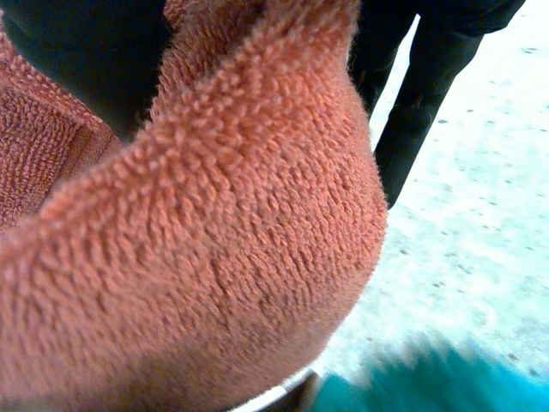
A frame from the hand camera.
From where this photo was taken, how far away is the spot at pixel column 486, row 45 (centimeters)? Number only.

49.7

